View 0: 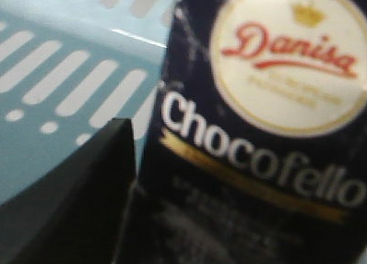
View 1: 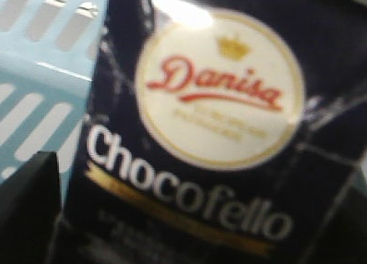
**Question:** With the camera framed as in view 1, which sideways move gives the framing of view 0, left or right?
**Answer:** Left

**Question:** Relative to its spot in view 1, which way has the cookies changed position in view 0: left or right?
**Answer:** Right

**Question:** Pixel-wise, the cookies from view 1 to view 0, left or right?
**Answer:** Right

